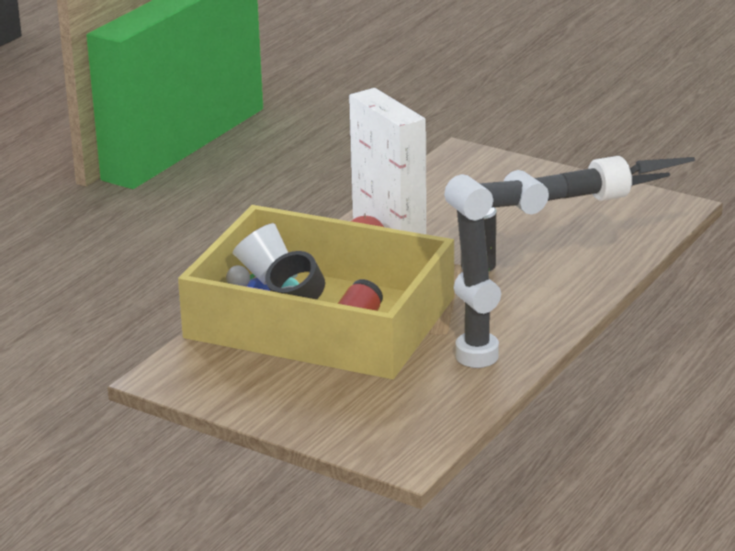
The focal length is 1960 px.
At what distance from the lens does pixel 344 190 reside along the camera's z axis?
5633 mm

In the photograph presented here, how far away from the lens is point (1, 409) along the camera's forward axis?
15.258ft

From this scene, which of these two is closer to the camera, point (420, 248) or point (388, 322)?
point (388, 322)

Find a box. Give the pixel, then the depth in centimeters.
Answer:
(388,162), 363.5 centimeters

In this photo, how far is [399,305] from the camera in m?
3.29

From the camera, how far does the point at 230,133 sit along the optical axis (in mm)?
5993

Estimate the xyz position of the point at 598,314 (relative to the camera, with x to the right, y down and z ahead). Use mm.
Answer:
(413, 70, 3493)

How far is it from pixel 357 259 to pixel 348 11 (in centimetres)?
340.6

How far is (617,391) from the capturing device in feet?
15.28

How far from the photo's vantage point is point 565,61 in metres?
6.43

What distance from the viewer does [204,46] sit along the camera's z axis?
227.84 inches

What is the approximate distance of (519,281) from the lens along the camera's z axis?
360.6cm

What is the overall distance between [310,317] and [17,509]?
126.0 cm

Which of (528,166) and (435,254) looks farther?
(528,166)

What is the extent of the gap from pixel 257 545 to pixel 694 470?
0.99 metres

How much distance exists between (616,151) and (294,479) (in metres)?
1.90

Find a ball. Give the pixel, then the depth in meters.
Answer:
[238, 276], 3.452 meters

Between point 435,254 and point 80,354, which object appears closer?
point 435,254

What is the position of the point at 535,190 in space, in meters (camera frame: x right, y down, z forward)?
(0.281, -0.142, 3.278)
